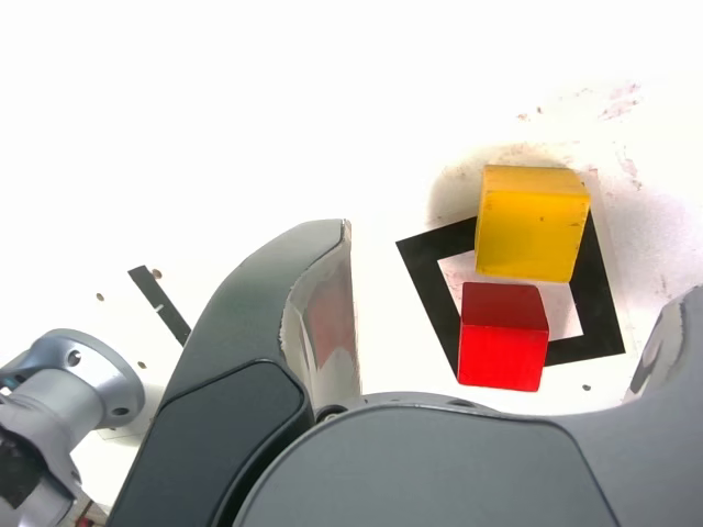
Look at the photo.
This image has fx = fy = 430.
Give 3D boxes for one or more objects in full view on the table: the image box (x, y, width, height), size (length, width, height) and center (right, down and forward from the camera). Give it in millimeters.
yellow cube: [476, 166, 114, 116]; [42, 42, 39]; [80, -21, 199] mm

